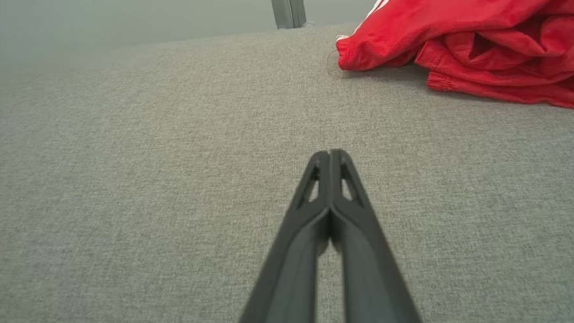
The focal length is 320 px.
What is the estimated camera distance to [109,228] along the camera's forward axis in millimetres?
220

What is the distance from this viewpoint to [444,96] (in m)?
0.247

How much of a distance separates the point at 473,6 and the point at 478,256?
17.5 cm

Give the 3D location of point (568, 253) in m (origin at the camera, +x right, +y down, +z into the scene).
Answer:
(0.146, 0.049, 0.154)

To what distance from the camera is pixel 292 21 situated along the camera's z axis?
710 mm

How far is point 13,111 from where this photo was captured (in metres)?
0.360

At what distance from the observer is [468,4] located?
0.707 feet

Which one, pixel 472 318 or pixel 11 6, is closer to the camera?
pixel 472 318

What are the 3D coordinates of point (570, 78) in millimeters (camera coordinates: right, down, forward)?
(213, -61, 213)

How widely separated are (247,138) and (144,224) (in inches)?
3.54

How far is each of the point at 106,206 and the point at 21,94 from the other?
266 millimetres

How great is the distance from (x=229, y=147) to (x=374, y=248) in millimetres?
194

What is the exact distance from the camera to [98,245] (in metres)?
0.213

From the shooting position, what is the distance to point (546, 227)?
164 mm

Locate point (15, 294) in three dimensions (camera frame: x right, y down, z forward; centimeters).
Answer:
(-16.1, 7.9, 20.5)

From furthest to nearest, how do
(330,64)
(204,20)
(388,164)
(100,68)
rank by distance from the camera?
(204,20), (100,68), (330,64), (388,164)

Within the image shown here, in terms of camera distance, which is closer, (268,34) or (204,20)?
(268,34)

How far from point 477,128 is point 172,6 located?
70.6cm

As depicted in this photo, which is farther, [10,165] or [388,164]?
[10,165]

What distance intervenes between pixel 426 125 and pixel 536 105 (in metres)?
0.091

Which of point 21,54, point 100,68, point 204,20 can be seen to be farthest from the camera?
point 21,54

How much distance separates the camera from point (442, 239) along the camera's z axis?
0.565 feet

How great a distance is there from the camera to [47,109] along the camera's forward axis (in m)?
0.343
